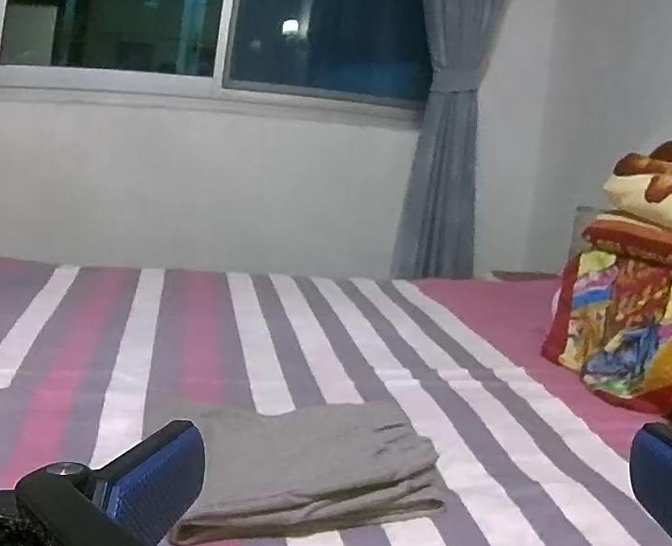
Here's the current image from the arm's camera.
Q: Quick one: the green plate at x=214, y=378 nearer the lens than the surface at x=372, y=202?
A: This image doesn't seem to have a green plate in it.
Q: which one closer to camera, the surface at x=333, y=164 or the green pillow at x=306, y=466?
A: This photo doesn't show any green pillow.
